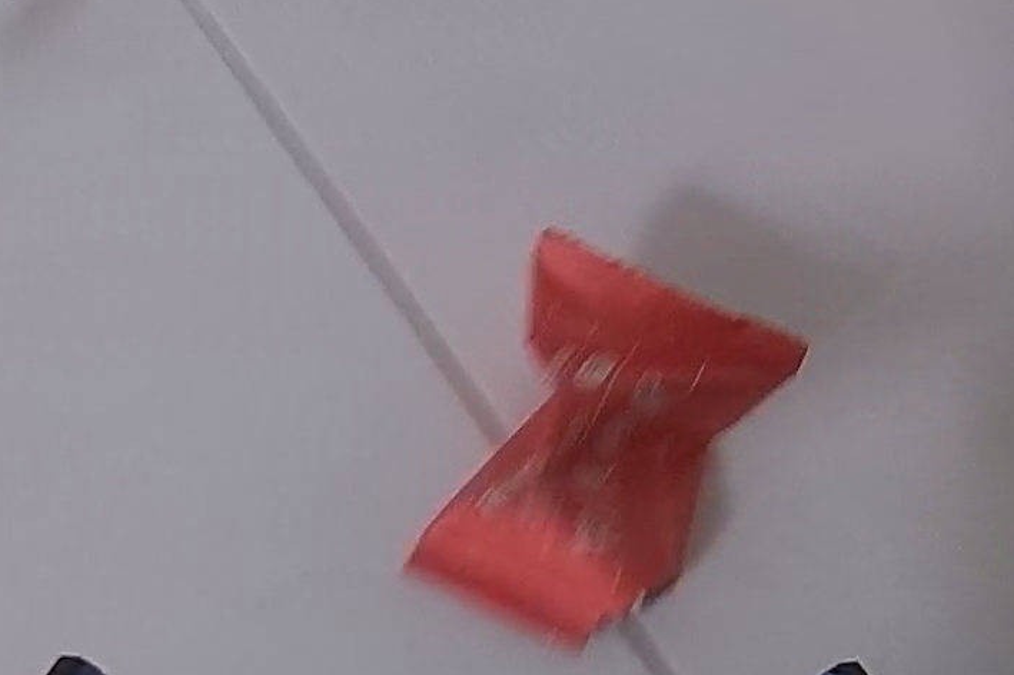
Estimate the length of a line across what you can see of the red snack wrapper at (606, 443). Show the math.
Real span ≈ 6.3 cm
Opposite edges: (525, 628), (675, 287)
Apparent span = √((675 − 525)² + (628 − 287)²) = 373 px
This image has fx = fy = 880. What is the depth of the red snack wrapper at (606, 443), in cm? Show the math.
Distance from the camera = focal length × real span ÷ apparent span = 880 × 6.3 ÷ 373 = 14.9 cm
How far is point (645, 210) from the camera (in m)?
0.18
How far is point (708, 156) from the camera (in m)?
0.19
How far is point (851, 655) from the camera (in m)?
0.14
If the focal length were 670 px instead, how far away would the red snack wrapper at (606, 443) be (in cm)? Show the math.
Distance from the camera = focal length × real span ÷ apparent span = 670 × 6.3 ÷ 373 = 11.3 cm
